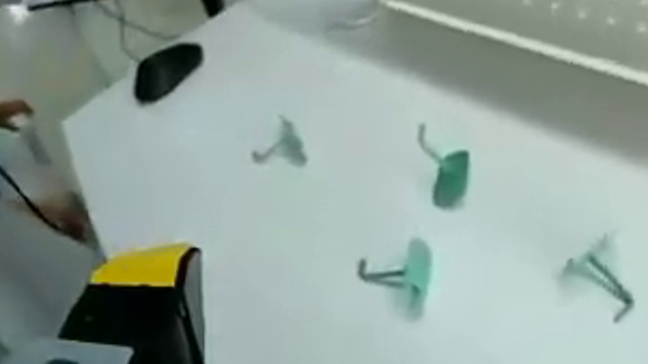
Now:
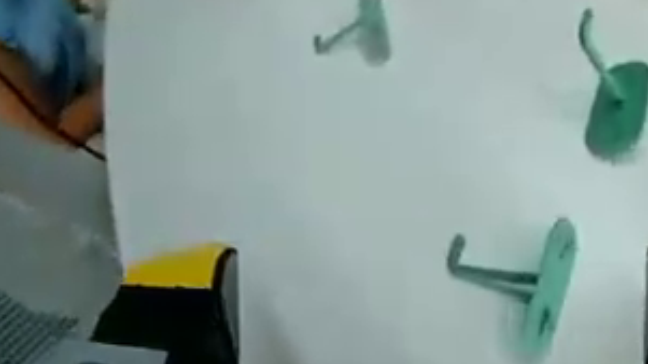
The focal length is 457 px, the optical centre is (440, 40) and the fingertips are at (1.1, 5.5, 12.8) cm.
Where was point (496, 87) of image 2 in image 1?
[375, 173]
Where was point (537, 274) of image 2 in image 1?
[404, 269]
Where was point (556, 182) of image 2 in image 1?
[415, 222]
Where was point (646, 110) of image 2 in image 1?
[467, 179]
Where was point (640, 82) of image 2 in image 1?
[463, 163]
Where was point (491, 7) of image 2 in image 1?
[369, 124]
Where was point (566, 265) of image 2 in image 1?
[426, 264]
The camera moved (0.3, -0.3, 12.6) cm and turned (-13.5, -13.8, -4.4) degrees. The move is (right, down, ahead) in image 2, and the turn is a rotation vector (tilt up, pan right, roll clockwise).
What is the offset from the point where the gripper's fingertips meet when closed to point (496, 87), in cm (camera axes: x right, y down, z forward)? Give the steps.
Match in image 1: (375, 173)
Lens distortion: too large to triangulate
Depth ≈ 20.0 cm
Right of the camera = (x - centre x) · depth / focal length = (496 - 440) · 20.0 / 457 = 2.5 cm
Down from the camera = (y - centre y) · depth / focal length = (87 - 40) · 20.0 / 457 = 2.1 cm
From the fingertips = (right, down, depth) - fingertips = (2.5, 2.1, 20.0) - (1.1, 5.5, 12.8) = (1.4, -3.4, 7.2) cm
Between the fingers? no
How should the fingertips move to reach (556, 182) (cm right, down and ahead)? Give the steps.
Match in image 1: (415, 222)
Lens distortion: too large to triangulate
Depth ≈ 16.0 cm
Right of the camera ≈ 4.3 cm
Down from the camera ≈ 5.2 cm
From the fingertips = (right, down, depth) - fingertips = (4.3, 5.2, 16.0) - (1.1, 5.5, 12.8) = (3.2, -0.3, 3.2) cm
Between the fingers? no
